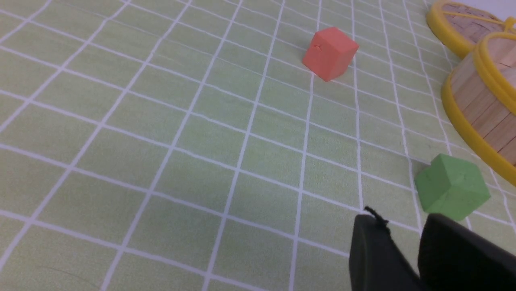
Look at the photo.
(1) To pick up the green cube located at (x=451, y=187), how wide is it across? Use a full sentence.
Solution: The real width of the green cube located at (x=451, y=187) is roughly 6cm.
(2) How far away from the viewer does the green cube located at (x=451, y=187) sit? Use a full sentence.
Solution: The z-distance from the camera to the green cube located at (x=451, y=187) is 28cm.
